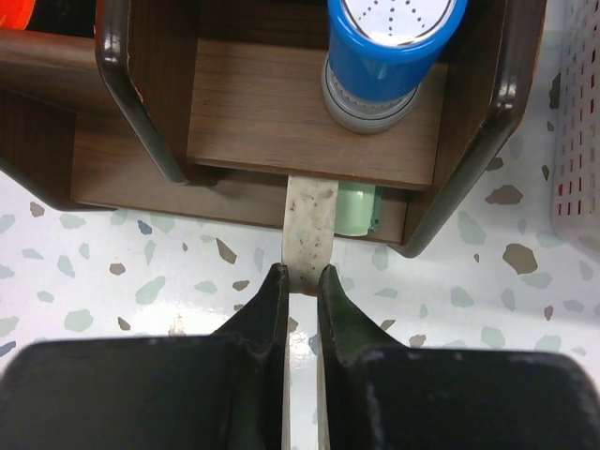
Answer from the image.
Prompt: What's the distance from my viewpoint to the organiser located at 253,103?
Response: The camera sees the organiser located at 253,103 at a depth of 13.6 centimeters.

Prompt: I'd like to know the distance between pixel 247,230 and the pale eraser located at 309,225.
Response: As the crow flies, pixel 247,230 to the pale eraser located at 309,225 is 9.1 centimeters.

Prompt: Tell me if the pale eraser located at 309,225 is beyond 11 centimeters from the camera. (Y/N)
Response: Y.

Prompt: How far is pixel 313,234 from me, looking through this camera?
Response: Pixel 313,234 is at a depth of 14.4 centimeters.

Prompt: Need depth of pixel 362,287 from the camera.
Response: Pixel 362,287 appears at a camera distance of 22.2 centimeters.

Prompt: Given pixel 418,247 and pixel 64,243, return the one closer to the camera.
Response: The nearer to the camera, of pixel 418,247 and pixel 64,243, is pixel 418,247.

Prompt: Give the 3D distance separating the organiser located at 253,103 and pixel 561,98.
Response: A straight line from the organiser located at 253,103 to pixel 561,98 would be 17.5 centimeters long.

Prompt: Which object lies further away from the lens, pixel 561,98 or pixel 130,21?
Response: Given pixel 561,98 and pixel 130,21, the farther one from the lens is pixel 561,98.

